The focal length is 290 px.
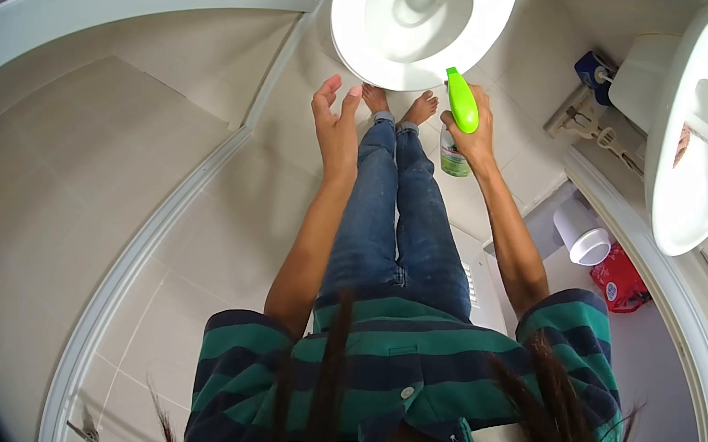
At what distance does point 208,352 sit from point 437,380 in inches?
8.92

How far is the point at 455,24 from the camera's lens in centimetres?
59.0

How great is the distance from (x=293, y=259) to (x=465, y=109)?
30.0 centimetres

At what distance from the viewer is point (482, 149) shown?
0.355 m

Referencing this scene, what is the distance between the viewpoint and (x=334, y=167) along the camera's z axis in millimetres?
320

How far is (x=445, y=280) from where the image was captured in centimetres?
47.9

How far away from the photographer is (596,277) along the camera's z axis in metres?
1.245

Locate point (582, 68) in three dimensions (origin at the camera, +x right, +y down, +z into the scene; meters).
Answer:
(0.812, -0.538, 0.657)

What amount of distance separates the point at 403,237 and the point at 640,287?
1390 millimetres

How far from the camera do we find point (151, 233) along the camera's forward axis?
0.581 metres

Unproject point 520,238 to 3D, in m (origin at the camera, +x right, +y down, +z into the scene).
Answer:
(0.226, 0.027, 0.340)

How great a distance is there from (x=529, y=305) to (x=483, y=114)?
27.8cm

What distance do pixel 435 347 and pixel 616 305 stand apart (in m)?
1.542

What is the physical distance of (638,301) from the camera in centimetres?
89.1

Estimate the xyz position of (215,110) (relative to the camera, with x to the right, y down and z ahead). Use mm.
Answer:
(-572, -436, 992)

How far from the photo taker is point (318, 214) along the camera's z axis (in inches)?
12.94

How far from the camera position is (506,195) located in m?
0.351
